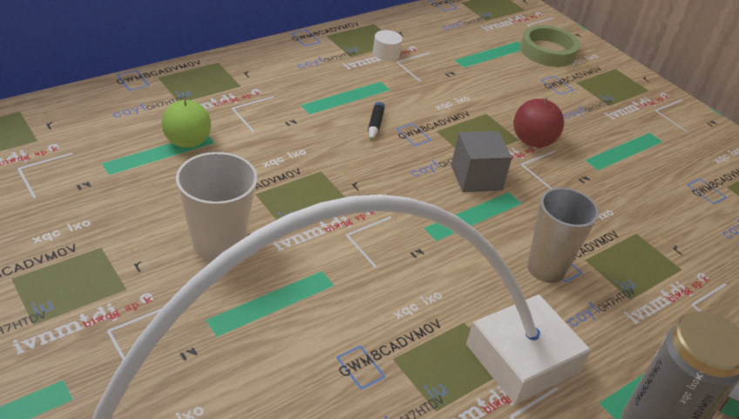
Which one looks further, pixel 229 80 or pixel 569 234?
pixel 229 80

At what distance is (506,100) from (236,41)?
465 mm

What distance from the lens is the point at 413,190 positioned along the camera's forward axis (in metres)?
1.011

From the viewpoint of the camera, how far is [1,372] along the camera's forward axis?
29.23 inches

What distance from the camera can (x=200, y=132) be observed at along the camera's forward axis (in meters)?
0.999

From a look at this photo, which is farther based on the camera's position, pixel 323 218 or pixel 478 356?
pixel 478 356

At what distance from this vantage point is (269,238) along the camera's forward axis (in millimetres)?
469

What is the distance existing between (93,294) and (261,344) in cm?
19.0

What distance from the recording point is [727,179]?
3.629 feet

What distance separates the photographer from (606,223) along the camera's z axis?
3.298ft

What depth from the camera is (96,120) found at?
3.437ft

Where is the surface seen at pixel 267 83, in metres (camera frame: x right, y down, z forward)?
(-0.154, -0.189, 1.160)

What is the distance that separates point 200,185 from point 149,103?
10.70 inches

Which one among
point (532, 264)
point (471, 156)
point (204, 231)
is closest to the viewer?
point (204, 231)

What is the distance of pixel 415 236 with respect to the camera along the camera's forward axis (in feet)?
3.108

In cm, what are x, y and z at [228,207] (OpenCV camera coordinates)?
(-14.8, -0.2, 81.4)

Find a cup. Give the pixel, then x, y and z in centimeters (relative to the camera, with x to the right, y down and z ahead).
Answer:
[558,235], at (20.9, 2.8, 85.4)

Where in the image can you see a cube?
(480,161)

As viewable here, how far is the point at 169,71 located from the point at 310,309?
50.3 cm
